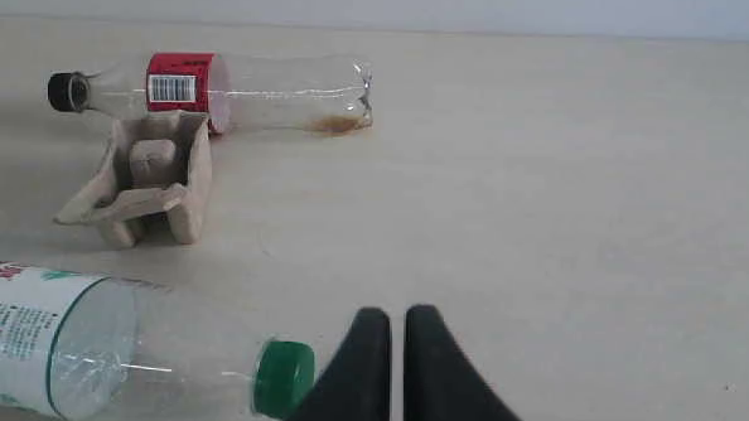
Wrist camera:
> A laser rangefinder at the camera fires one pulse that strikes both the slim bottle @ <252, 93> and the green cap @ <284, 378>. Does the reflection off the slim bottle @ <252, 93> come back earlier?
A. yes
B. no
B
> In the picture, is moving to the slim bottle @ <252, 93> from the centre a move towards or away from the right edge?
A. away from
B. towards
A
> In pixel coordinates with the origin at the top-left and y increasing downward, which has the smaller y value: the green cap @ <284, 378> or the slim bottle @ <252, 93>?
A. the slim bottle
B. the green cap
A
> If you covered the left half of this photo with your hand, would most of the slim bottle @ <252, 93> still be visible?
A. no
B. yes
A
